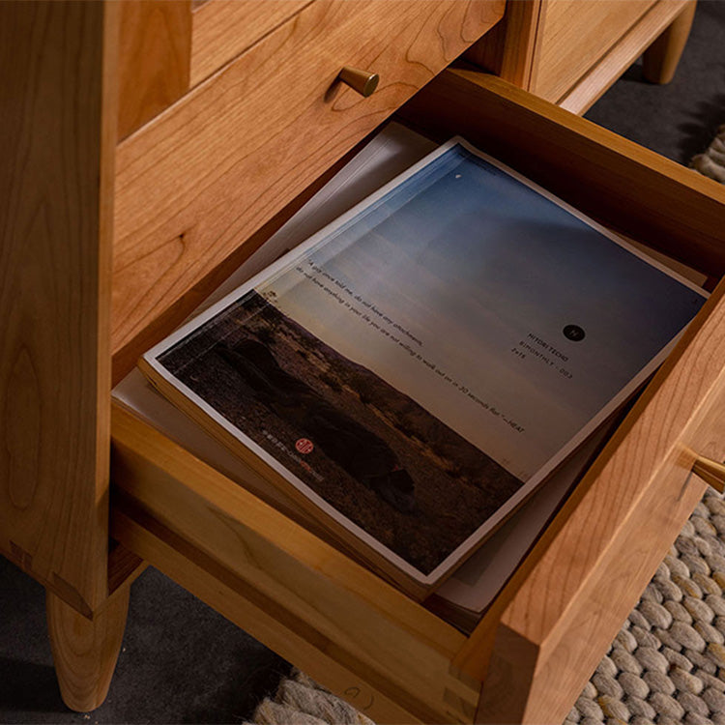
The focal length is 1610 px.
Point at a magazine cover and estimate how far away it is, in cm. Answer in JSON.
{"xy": [426, 356], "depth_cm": 101.7}
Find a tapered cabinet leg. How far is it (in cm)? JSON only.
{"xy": [86, 648], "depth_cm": 107.8}
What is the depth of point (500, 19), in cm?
109.0
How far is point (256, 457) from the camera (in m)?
0.940
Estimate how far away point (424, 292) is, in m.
1.051
